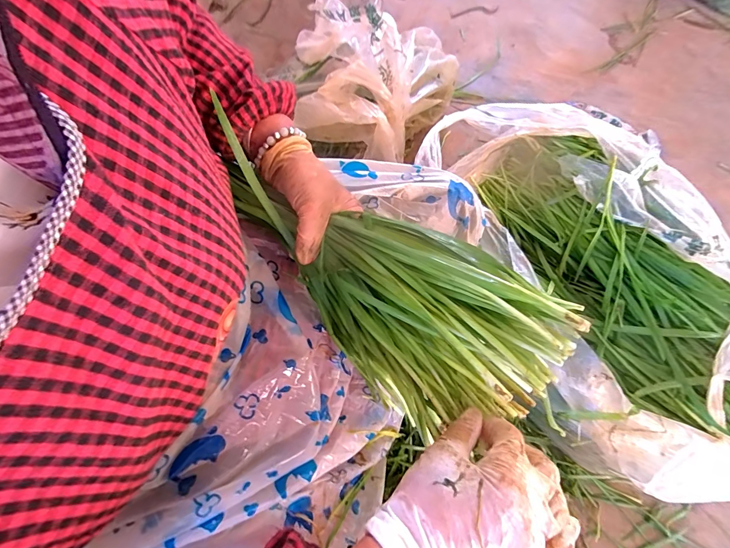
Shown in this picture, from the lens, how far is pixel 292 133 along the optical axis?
0.342 m

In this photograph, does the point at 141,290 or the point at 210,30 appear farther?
the point at 210,30

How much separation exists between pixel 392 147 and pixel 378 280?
40.4 cm

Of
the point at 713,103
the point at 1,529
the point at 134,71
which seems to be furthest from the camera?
the point at 713,103

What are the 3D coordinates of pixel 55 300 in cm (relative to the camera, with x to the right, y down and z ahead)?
(-13.1, 1.1, 15.1)

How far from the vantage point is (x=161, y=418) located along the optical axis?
0.226 m

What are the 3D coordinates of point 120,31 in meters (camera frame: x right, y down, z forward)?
(-0.129, -0.128, 0.187)

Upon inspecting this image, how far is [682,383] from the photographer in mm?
468

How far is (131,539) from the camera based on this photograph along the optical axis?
296mm

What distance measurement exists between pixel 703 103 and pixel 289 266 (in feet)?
4.774

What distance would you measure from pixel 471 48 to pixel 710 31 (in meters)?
0.878

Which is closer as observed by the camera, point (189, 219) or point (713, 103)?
point (189, 219)

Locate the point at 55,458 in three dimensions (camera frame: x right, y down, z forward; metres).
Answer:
(-0.141, 0.084, 0.164)

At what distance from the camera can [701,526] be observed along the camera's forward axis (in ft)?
2.408

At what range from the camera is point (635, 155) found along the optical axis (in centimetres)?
57.2

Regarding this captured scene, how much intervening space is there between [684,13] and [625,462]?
5.489 ft

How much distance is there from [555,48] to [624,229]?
971mm

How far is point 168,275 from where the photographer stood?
0.664ft

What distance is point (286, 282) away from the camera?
0.397 m

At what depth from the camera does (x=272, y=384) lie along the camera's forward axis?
1.112 feet

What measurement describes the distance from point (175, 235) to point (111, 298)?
2.08 inches

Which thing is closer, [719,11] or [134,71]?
[134,71]

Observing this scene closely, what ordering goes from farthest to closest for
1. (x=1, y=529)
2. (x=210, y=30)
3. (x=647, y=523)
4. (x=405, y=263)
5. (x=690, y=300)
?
1. (x=647, y=523)
2. (x=690, y=300)
3. (x=210, y=30)
4. (x=405, y=263)
5. (x=1, y=529)
